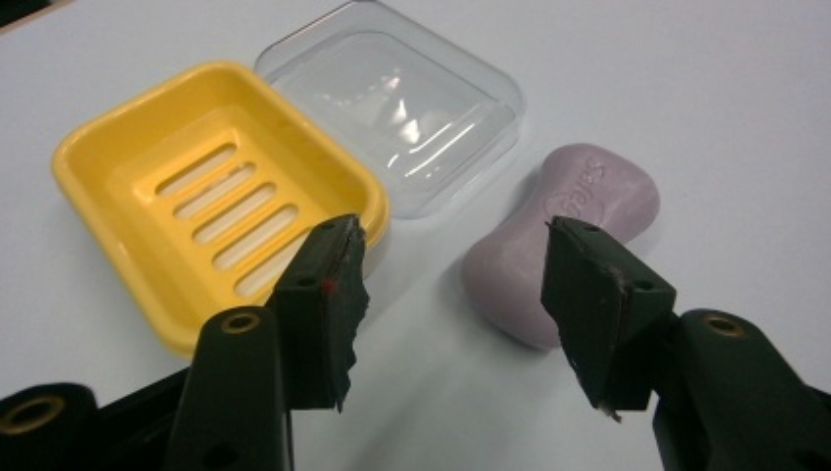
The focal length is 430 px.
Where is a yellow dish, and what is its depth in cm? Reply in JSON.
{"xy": [202, 175], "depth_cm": 20.1}
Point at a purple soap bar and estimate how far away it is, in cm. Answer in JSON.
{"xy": [596, 189], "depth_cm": 16.6}
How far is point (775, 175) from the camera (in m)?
0.204
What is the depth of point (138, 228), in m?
0.180
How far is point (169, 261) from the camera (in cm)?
17.4
